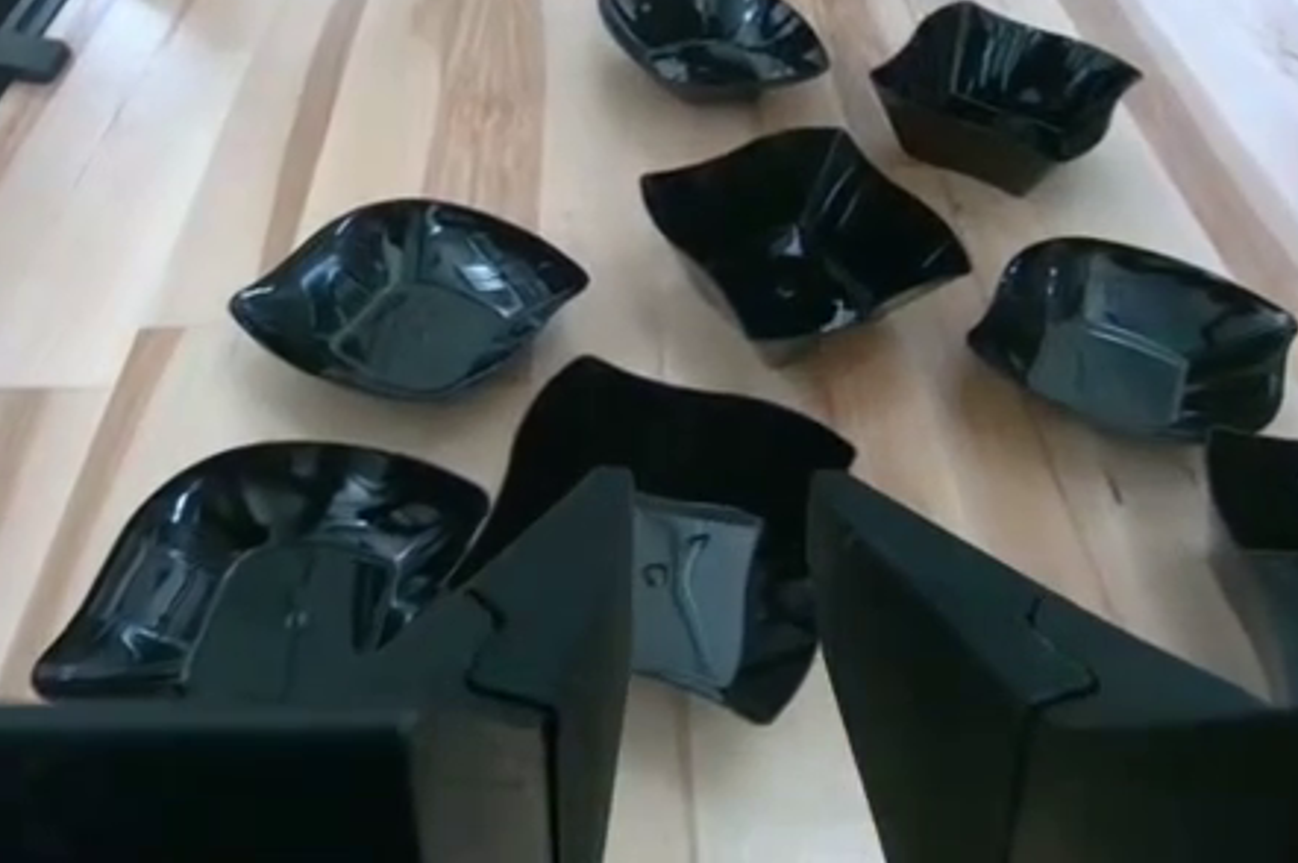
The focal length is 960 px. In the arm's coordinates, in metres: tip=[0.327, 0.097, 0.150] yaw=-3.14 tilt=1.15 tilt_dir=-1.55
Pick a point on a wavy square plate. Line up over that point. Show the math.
Wavy square plate: pixel (676, 532)
Where the gripper would land: below the picture
Error right in the picture ~ -0.001 m
Error up in the picture ~ 0.090 m
Picture right, in the arm's axes = (cos(yaw), sin(yaw)) = (cos(-3.14), sin(-3.14)) = (-1.000, -0.002)
Picture up, in the arm's axes = (-sin(yaw), cos(yaw)) = (0.002, -1.000)
Move = error right * picture right + error up * picture up = -0.001 * (-1.000, -0.002) + 0.090 * (0.002, -1.000) = (0.001, -0.090) m
Goal = tip + move = (0.327, 0.097) + (0.001, -0.090) = (0.328, 0.007) m
Distance to move = sqrt(0.001**2 + (-0.090)**2) = 0.090 m
Lined up before moving (within 0.02 m)? 0.090 >= 0.02, so no
